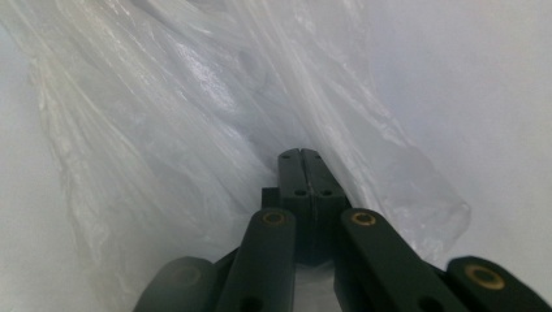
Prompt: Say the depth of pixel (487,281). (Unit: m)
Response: 0.052 m.

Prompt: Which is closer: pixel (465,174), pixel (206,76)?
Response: Pixel (206,76).

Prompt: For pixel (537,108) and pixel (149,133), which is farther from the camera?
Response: Pixel (537,108).

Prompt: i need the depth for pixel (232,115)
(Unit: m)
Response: 0.120 m.

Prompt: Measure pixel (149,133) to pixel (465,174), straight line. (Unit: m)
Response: 0.158 m.

